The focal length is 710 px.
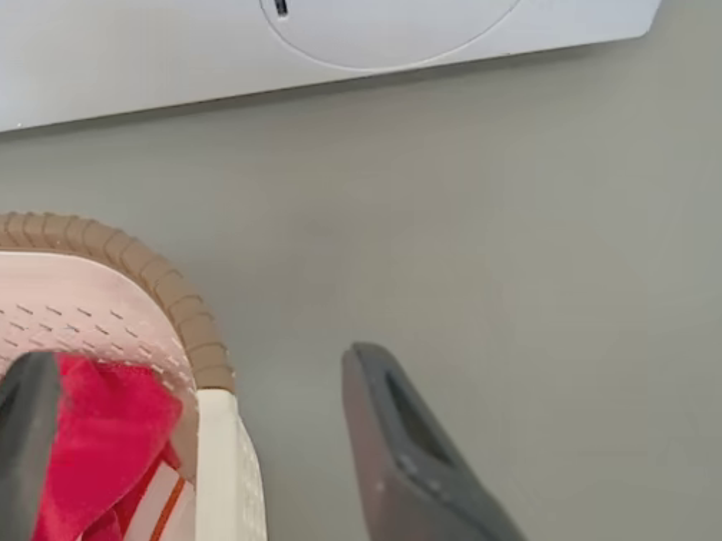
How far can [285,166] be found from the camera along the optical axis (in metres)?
0.38

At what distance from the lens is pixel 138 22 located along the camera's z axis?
12.35 inches

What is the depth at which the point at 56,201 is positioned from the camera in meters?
0.39

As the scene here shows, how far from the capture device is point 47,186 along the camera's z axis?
0.39m

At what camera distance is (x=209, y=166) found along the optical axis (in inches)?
15.10

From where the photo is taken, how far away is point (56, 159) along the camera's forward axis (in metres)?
0.39
